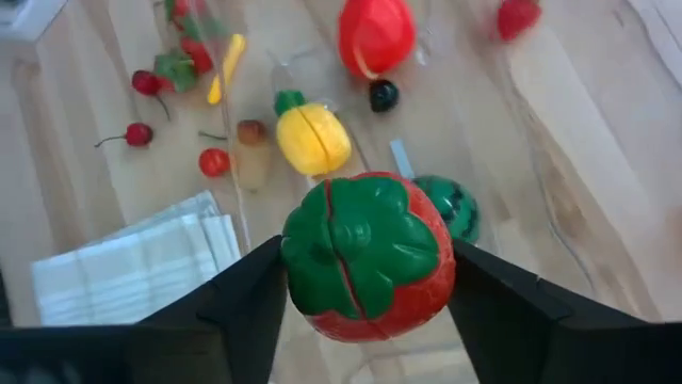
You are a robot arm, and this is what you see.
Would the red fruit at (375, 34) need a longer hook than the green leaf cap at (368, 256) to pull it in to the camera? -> yes
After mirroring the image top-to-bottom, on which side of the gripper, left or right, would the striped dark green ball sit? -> right
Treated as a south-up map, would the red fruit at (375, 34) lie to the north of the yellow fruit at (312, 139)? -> no
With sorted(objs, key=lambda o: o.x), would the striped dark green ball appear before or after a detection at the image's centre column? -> after
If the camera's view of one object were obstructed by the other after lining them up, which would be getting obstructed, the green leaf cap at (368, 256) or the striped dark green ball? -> the striped dark green ball
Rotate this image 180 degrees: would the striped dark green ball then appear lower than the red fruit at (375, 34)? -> no
